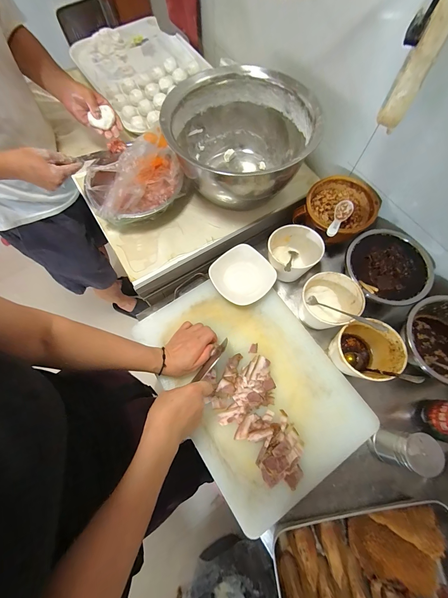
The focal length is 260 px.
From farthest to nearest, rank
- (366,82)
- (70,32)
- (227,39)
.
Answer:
1. (70,32)
2. (227,39)
3. (366,82)

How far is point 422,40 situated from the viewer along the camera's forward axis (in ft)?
1.05

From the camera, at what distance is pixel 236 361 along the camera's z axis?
1.730 feet

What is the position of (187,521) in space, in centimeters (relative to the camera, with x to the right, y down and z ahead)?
(-15.7, 95.2, 110.3)

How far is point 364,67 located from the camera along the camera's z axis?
0.47 meters

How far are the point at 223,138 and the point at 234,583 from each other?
1492 mm

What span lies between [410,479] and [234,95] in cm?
87.5

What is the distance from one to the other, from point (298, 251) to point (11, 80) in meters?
0.72

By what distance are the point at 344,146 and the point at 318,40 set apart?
0.20 meters

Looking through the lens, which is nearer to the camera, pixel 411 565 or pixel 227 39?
pixel 411 565

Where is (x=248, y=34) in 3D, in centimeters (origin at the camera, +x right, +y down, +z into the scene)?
(6.7, -74.5, 73.2)

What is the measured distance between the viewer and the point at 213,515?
1.07 meters

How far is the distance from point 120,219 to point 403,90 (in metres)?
0.52

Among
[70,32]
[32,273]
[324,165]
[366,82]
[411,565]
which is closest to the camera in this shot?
[411,565]

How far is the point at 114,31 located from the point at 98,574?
119.6 centimetres

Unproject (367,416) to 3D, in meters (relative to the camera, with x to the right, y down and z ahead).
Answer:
(0.274, 0.224, 0.493)

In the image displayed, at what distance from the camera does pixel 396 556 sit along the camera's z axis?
1.332ft

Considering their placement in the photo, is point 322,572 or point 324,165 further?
point 324,165

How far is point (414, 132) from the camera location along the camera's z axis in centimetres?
49.9

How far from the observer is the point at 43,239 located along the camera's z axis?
0.72 m

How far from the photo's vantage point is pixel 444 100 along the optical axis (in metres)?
0.45

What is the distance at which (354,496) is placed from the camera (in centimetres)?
46.9

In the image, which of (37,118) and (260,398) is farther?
(37,118)
